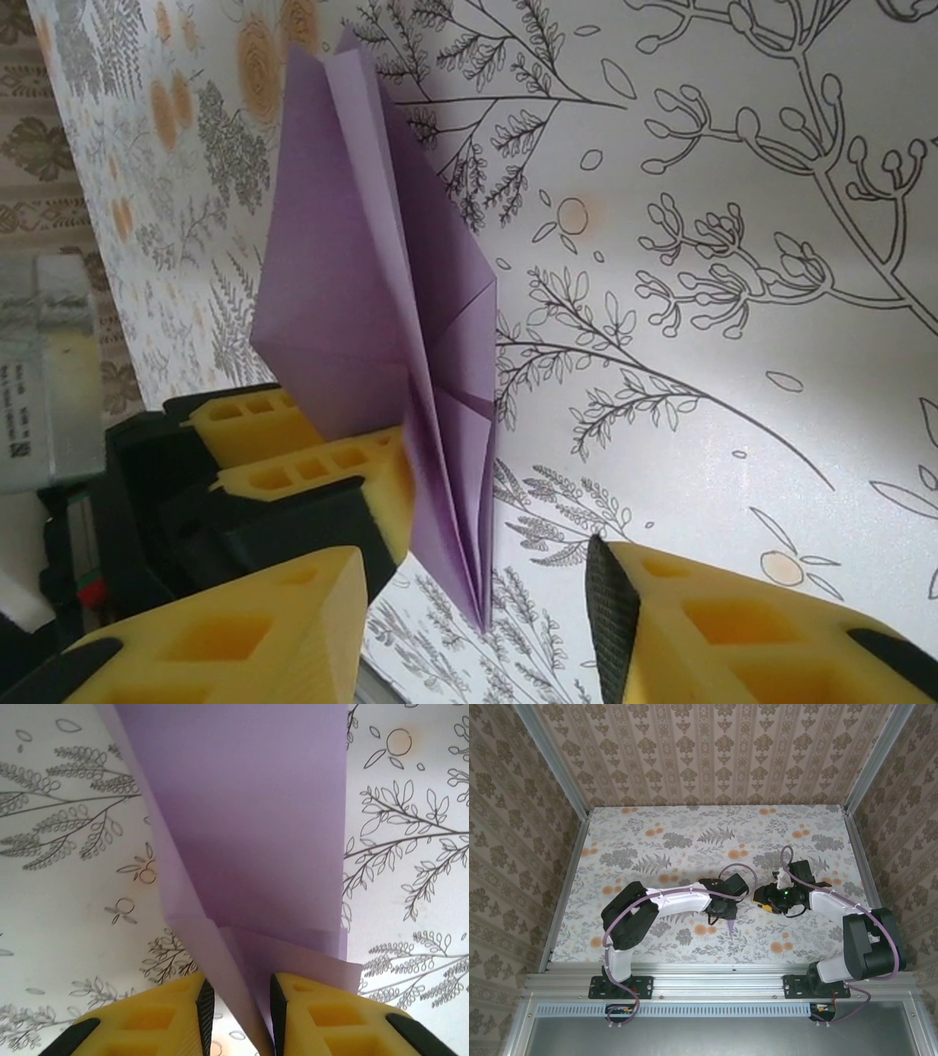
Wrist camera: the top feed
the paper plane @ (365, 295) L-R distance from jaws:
3.2 cm left
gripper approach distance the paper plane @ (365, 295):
9.2 cm
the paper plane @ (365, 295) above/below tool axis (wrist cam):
1.5 cm up
